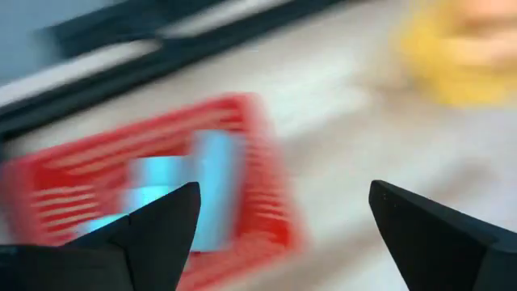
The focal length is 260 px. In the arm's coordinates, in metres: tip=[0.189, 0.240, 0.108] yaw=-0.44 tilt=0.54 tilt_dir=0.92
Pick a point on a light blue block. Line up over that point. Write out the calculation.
Light blue block: at (218, 150)
Spot straight below the gripper: (256, 195)
Offset right in the picture ≈ -0.031 m
Offset up in the picture ≈ 0.032 m
Picture right, in the arm's axes = (cos(yaw), sin(yaw)) = (cos(-0.44), sin(-0.44)) = (0.905, -0.426)
Picture up, in the arm's axes = (-sin(yaw), cos(yaw)) = (0.426, 0.905)
Move = offset right · picture right + offset up · picture up = -0.031 · (0.905, -0.426) + 0.032 · (0.426, 0.905) = (-0.014, 0.042) m
New position = tip + move = (0.189, 0.240) + (-0.014, 0.042) = (0.175, 0.282) m
Distance to move = √((-0.014)² + 0.042²) = 0.044 m
Already lined up (within 0.02 m)? 0.044 ≥ 0.02, so no
